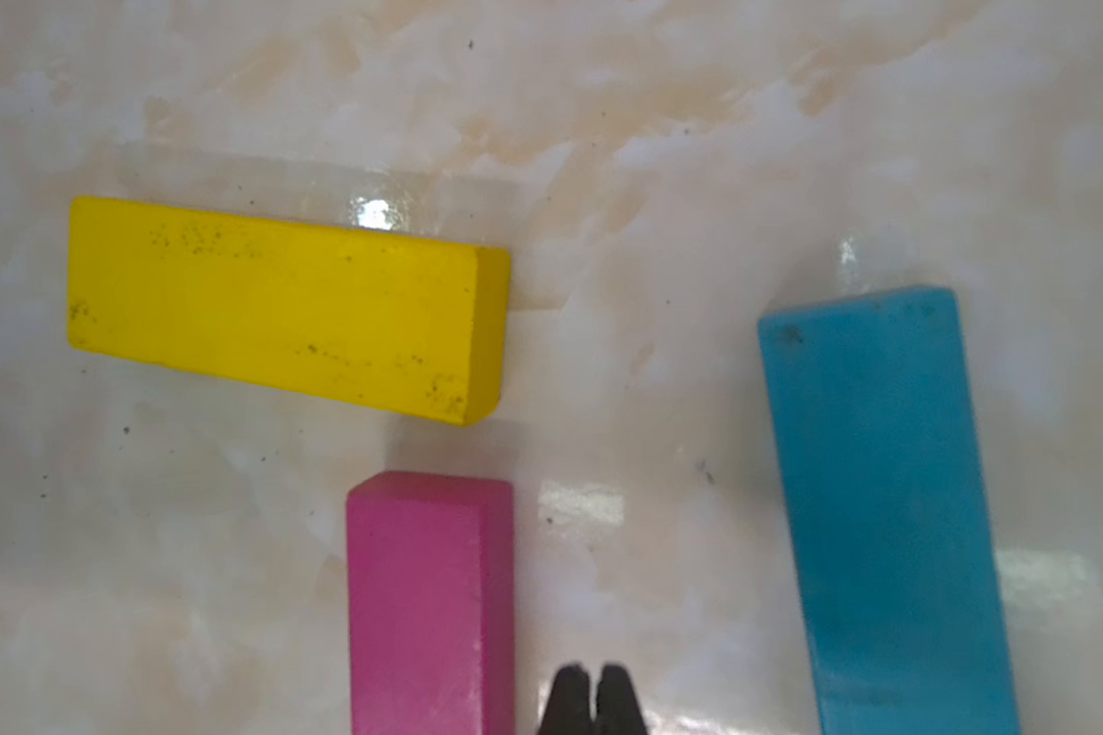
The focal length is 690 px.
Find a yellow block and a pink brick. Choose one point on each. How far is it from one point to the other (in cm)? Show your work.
Yellow block: pixel (362, 316), depth ≈ 12.7 cm
Pink brick: pixel (431, 530), depth ≈ 12.5 cm
Difference across the image ≈ 3.9 cm
Depth difference = 12.7 - 12.5 = 0.2 cm
Straight-line distance = √(difference across the image² + depth difference²) = √(3.9² + 0.2²) = 3.9 cm
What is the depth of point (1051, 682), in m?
0.117
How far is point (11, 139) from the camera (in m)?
0.164
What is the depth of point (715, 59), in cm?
12.5
